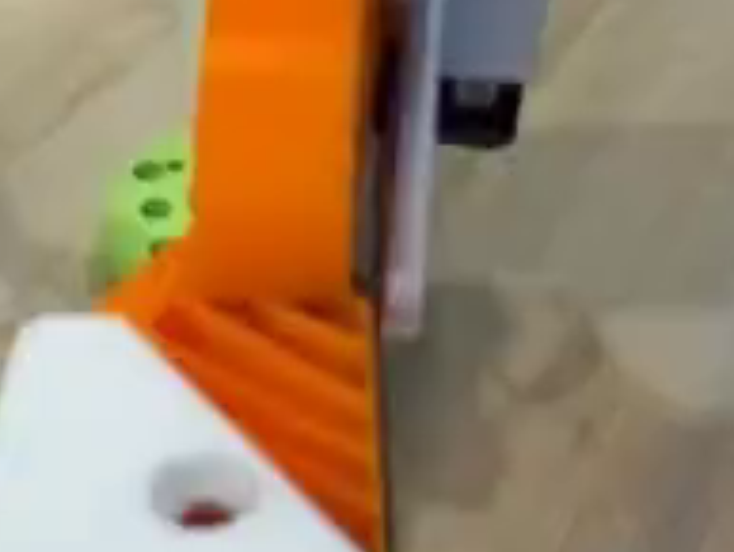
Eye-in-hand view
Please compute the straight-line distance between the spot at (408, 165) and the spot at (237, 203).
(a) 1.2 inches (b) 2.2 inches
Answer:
b
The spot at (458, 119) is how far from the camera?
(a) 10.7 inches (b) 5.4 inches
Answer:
a
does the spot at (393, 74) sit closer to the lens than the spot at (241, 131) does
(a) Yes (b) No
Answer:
b
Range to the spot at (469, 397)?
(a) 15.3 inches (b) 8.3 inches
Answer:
a
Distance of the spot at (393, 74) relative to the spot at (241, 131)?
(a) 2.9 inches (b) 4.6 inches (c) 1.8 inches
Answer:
c
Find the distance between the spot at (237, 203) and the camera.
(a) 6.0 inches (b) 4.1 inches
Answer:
a
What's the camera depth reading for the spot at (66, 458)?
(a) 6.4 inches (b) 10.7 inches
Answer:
a
